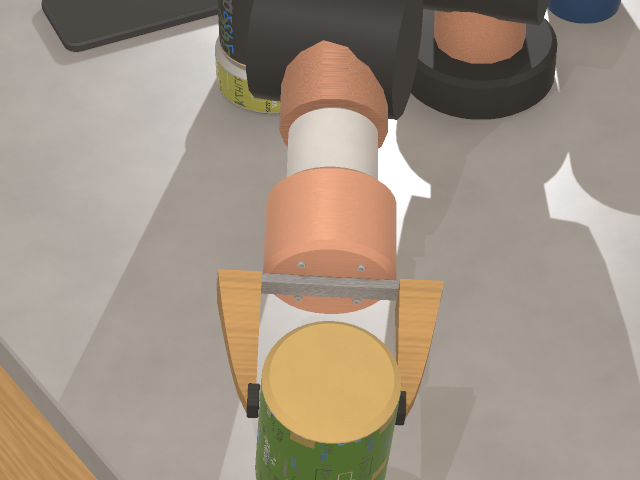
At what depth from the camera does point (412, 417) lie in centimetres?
126.5

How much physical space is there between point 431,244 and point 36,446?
36.75 inches

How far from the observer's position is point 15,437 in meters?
2.22

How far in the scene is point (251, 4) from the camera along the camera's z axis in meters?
1.42

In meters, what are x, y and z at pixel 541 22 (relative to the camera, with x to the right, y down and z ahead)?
(0.154, -0.151, 1.448)

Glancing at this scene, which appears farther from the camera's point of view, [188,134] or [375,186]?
[188,134]

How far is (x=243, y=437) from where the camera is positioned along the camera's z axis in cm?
125.4

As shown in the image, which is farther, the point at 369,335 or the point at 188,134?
the point at 188,134

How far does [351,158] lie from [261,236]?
187 millimetres

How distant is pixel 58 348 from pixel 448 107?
34.1cm

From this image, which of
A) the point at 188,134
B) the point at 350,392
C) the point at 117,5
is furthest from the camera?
the point at 117,5

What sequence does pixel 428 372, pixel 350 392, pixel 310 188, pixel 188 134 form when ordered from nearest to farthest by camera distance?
1. pixel 350 392
2. pixel 310 188
3. pixel 428 372
4. pixel 188 134

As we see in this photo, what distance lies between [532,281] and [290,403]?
12.25 inches

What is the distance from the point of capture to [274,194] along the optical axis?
120.6 centimetres

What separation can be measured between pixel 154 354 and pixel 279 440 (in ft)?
0.73

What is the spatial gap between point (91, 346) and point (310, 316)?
0.14 metres

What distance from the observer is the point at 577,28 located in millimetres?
1555

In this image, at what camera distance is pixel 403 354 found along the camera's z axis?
1.16 metres

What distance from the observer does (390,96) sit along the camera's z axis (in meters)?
1.26

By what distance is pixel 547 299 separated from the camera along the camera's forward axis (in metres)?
1.34

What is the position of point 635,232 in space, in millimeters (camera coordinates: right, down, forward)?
(210, -5, 1386)

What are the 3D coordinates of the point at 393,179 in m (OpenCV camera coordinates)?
(0.050, -0.041, 1.429)
